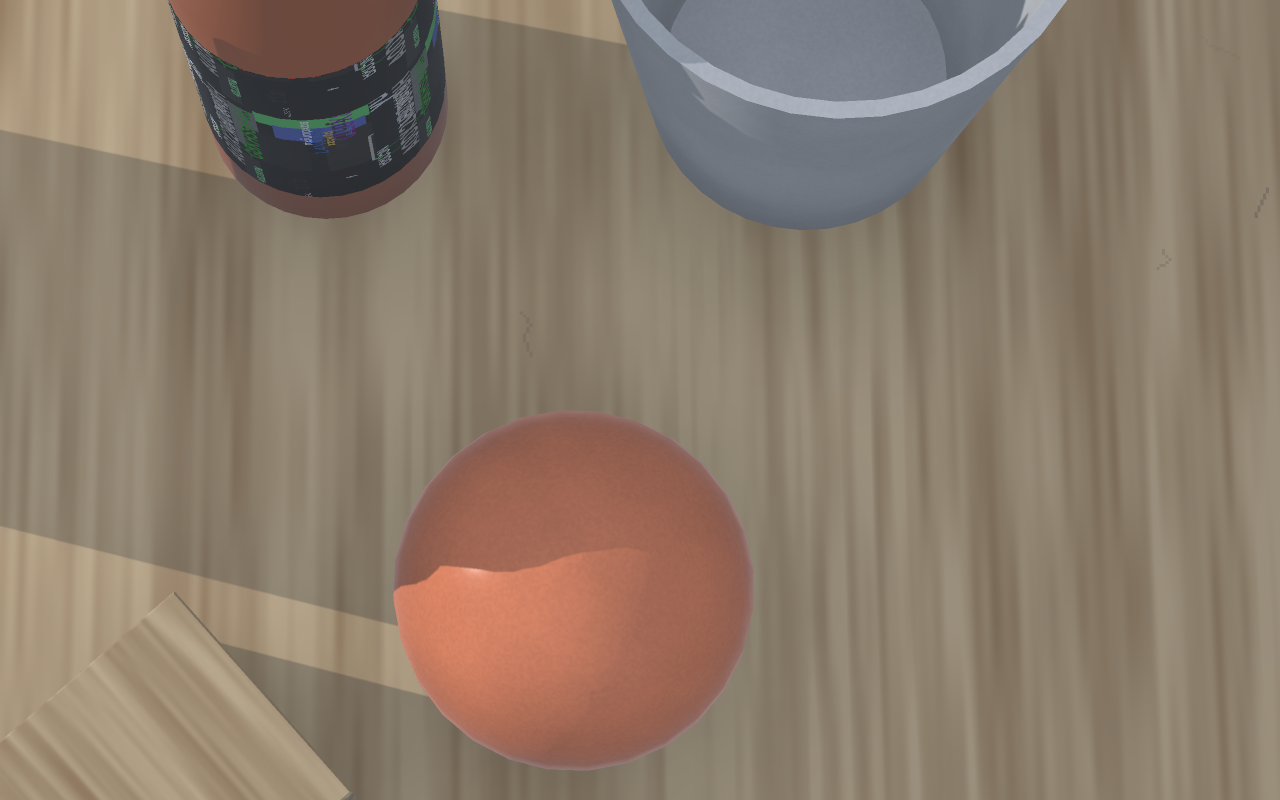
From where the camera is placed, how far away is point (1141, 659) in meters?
0.705

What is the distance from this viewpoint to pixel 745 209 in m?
0.715

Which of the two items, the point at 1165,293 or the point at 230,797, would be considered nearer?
the point at 230,797

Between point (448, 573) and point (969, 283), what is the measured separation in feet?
0.446

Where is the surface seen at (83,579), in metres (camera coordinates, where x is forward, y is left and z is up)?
(0.706, 0.108, -0.035)

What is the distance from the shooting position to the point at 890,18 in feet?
2.400

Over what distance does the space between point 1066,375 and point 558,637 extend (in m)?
0.134

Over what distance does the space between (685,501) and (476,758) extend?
7.9cm

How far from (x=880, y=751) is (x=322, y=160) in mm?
156

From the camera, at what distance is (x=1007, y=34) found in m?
0.667

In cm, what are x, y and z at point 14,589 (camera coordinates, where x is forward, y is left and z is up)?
(70.5, 12.1, -3.7)

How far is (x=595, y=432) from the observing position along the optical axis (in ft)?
2.157

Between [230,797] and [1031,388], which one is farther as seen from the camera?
[1031,388]

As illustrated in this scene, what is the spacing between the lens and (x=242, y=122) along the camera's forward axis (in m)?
0.674

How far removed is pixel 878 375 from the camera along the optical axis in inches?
28.26

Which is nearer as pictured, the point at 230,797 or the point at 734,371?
the point at 230,797

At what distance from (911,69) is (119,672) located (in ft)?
0.665

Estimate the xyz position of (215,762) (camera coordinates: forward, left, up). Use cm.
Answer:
(64.9, 7.6, -6.5)

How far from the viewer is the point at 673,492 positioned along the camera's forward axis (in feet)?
2.139

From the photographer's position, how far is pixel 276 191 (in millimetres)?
712

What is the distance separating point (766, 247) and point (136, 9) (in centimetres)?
13.6
